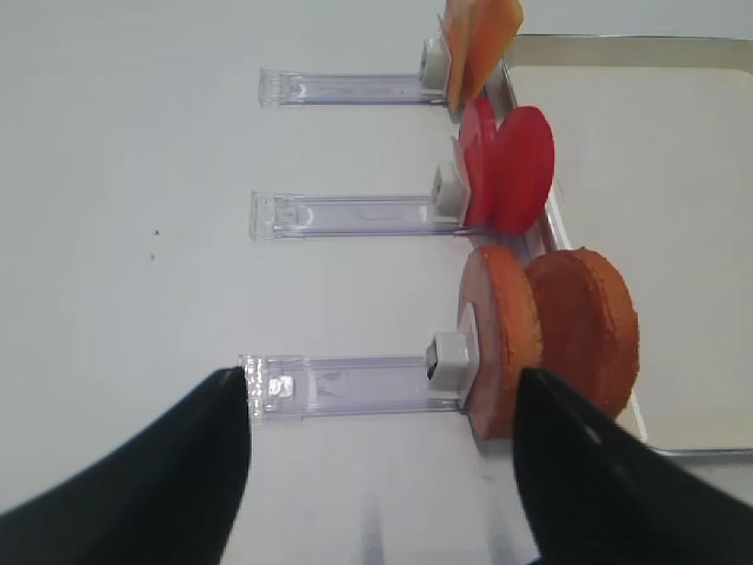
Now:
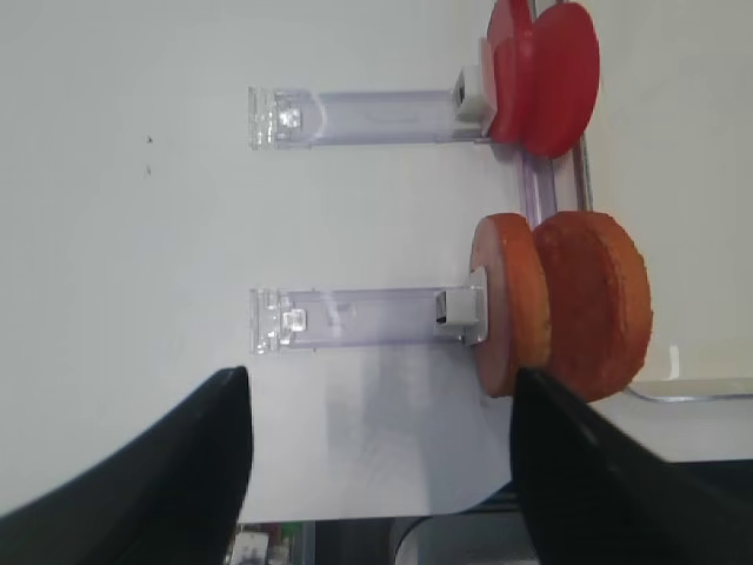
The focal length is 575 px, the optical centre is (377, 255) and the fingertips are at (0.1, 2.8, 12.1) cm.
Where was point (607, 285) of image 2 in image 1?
[588, 292]
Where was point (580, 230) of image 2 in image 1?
[556, 258]
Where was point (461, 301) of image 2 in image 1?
[452, 345]
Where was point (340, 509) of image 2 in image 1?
out of view
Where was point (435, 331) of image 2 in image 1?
[427, 392]
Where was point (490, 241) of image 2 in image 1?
[475, 275]
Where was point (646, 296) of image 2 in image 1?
[626, 296]
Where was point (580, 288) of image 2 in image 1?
[565, 311]
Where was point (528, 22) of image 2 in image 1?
[491, 118]
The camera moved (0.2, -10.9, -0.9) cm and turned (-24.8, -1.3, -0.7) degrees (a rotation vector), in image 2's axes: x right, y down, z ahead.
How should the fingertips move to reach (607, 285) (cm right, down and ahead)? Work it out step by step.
In image 1: (588, 292)
Lens distortion: small
With the camera's turn undone = (588, 292) rotated by (24.8, 1.3, 0.7) degrees = (619, 35)
Parallax in y = 35 - 285 = -250 px
Pixels from centre = 35 - 255 = -220 px
Depth = (focal length * move down - pixels from centre * move ahead) / parallax = (575 * (-10.9) - (-220) * (-0.9)) / (-250) = (-6267.5 - 198) / (-250) = -6465.5 / (-250) = 25.9 cm
Right of the camera = (x - centre x) * depth / focal length = (607 - 377) * 25.9 / 575 = 10.4 cm
Down from the camera = (y - centre y) * depth / focal length = (285 - 255) * 25.9 / 575 = 1.4 cm
Offset = (right, down, depth) - fingertips = (10.4, 1.4, 25.9) - (0.1, 2.8, 12.1) = (10.3, -1.4, 13.8) cm
Would the fingertips close on that exact spot? no
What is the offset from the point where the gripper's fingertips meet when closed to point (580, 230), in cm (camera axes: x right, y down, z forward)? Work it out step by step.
In image 1: (556, 258)
Lens distortion: small
With the camera's turn undone = (556, 258) rotated by (24.8, 1.3, 0.7) degrees = (591, -5)
Parallax in y = -5 - 230 = -235 px
Pixels from centre = -5 - 255 = -260 px
Depth = (focal length * move down - pixels from centre * move ahead) / parallax = (575 * (-10.9) - (-260) * (-0.9)) / (-235) = (-6267.5 - 234) / (-235) = -6501.5 / (-235) = 27.7 cm
Right of the camera = (x - centre x) * depth / focal length = (580 - 377) * 27.7 / 575 = 9.8 cm
Down from the camera = (y - centre y) * depth / focal length = (230 - 255) * 27.7 / 575 = -1.2 cm
Offset = (right, down, depth) - fingertips = (9.8, -1.2, 27.7) - (0.1, 2.8, 12.1) = (9.7, -4.0, 15.6) cm
Would the fingertips close on that exact spot? no
